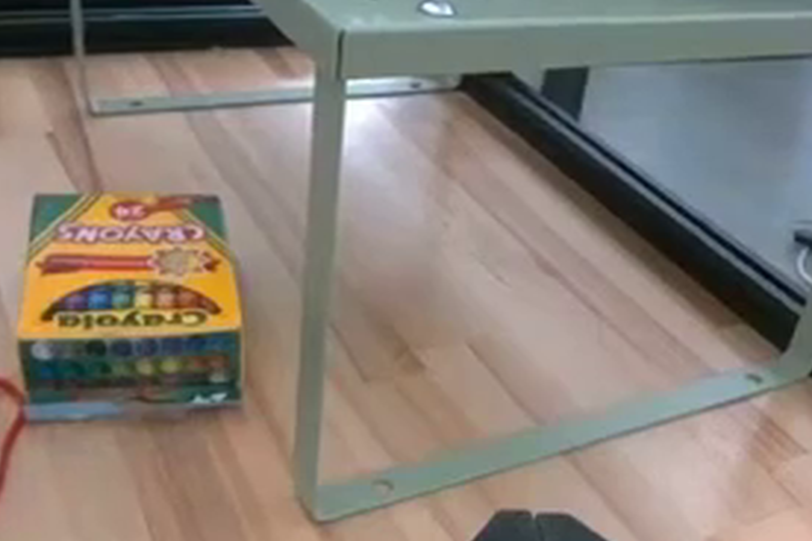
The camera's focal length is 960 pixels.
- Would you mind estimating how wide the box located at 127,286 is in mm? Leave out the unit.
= 72
